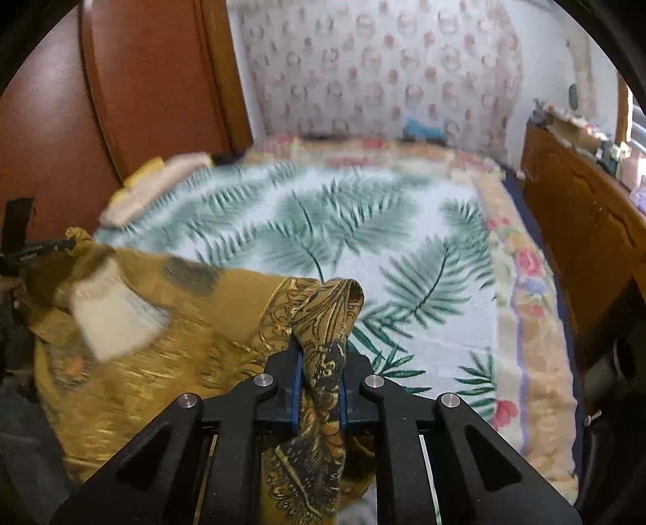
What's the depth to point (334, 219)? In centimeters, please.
28.3 centimeters

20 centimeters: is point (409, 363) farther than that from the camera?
No

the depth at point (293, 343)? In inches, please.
4.2 inches

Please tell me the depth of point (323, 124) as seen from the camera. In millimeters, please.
1924 millimeters

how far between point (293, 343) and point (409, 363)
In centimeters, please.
9.3 centimeters

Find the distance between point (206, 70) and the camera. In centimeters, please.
95.9 centimeters

